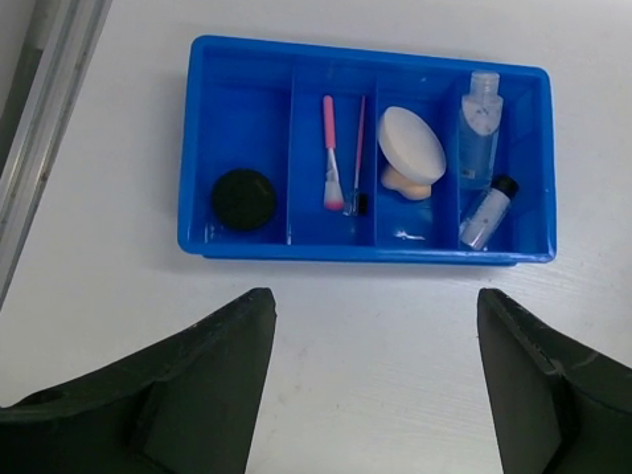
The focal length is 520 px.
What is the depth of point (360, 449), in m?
0.520
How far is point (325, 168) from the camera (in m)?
0.550
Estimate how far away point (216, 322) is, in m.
0.114
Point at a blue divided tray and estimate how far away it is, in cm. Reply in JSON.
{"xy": [254, 92], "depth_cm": 54.6}
